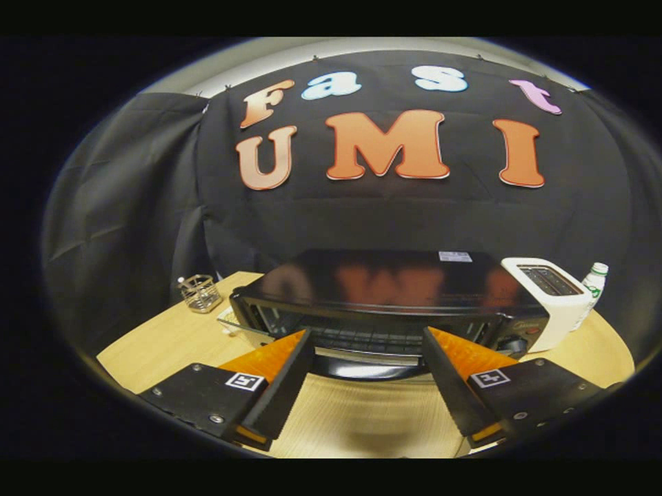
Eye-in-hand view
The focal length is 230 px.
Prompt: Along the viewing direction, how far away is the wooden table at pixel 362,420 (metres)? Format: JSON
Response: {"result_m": 0.215}

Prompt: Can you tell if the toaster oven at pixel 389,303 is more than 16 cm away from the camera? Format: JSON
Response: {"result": true}

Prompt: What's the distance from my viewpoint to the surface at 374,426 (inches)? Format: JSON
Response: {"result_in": 7.9}

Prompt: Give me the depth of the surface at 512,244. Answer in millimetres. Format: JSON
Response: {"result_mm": 526}

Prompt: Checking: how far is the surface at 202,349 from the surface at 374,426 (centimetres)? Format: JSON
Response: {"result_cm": 40.2}

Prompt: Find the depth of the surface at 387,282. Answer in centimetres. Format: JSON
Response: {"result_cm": 28.4}

